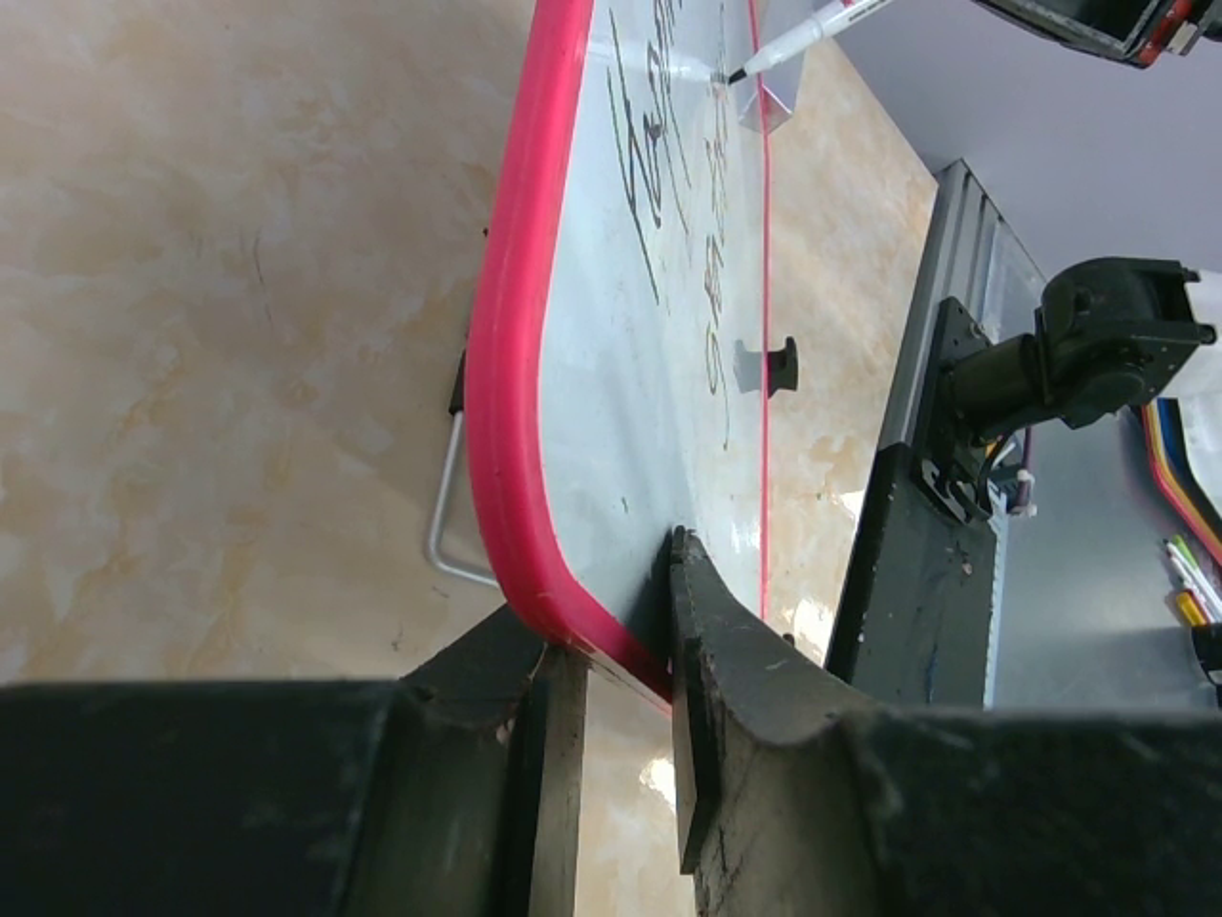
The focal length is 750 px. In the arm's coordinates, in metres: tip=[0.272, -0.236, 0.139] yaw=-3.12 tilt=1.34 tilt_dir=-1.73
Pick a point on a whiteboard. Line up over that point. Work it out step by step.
Whiteboard: at (611, 383)
Going straight down, the gripper lands at: (625, 555)
Error right in the picture ≈ -0.032 m
Error up in the picture ≈ 0.011 m
Picture right, in the arm's axes = (cos(yaw), sin(yaw)) = (cos(-3.12), sin(-3.12)) = (-1.000, -0.022)
Picture up, in the arm's axes = (-sin(yaw), cos(yaw)) = (0.022, -1.000)
Move = error right * picture right + error up * picture up = -0.032 * (-1.000, -0.022) + 0.011 * (0.022, -1.000) = (0.032, -0.010) m
Target = tip + move = (0.272, -0.236) + (0.032, -0.010) = (0.304, -0.246) m
Distance to move = sqrt(0.032^2 + (-0.010)^2) = 0.034 m
Lined up before moving (within 0.02 m)? 0.034 >= 0.02, so no
